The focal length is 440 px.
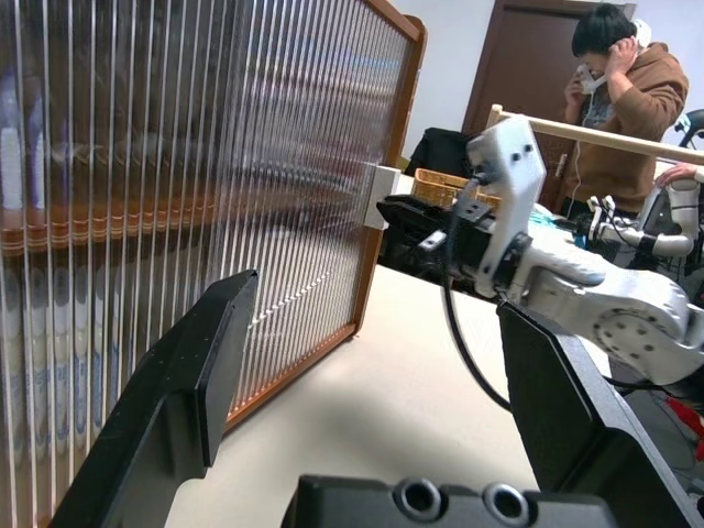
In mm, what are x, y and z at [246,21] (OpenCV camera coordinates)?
(-49, -113, 199)

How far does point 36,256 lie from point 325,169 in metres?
0.19

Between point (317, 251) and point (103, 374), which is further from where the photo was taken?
point (317, 251)

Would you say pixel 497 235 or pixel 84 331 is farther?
pixel 497 235

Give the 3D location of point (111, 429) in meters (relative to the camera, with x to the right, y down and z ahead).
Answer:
(-0.036, 0.025, 0.064)

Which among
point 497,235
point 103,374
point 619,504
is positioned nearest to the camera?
point 619,504

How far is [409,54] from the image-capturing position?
1.200 feet

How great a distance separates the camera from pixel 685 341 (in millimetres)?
267

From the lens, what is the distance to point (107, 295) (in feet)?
0.60

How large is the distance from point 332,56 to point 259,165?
87 millimetres

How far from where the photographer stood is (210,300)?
0.283ft

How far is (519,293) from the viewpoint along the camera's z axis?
1.000 feet

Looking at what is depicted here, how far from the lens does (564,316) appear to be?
0.29 metres

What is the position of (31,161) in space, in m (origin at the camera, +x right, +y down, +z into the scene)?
(-0.105, -0.034, 0.140)

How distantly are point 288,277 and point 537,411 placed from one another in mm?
238

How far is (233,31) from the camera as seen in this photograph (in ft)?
0.64

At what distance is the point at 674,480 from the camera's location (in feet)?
0.21

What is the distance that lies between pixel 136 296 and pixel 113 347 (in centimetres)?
2.5

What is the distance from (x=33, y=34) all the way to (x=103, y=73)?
0.02 m

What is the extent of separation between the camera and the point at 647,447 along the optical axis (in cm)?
6.7

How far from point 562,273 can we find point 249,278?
0.819 feet

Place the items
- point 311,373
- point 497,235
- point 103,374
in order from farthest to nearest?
point 311,373 → point 497,235 → point 103,374

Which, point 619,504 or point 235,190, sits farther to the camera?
point 235,190
